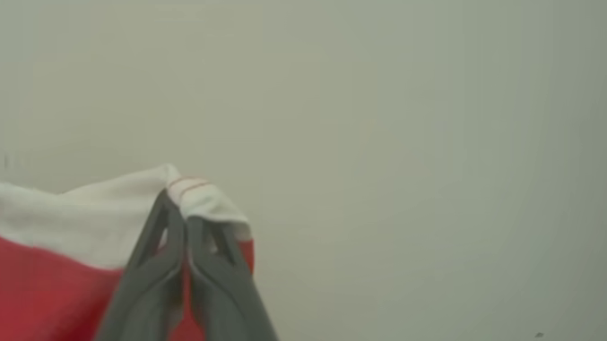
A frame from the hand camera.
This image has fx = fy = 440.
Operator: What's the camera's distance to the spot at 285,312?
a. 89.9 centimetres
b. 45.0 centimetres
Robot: b. 45.0 centimetres
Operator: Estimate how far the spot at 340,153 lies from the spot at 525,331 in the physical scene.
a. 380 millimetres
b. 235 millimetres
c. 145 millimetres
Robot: b. 235 millimetres
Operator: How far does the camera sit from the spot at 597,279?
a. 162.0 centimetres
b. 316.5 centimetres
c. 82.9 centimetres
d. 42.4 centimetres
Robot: d. 42.4 centimetres
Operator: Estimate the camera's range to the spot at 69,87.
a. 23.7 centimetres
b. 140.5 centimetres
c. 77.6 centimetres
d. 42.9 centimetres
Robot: d. 42.9 centimetres
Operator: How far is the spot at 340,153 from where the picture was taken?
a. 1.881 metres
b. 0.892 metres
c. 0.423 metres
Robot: c. 0.423 metres
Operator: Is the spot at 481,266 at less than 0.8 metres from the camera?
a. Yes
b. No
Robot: a. Yes
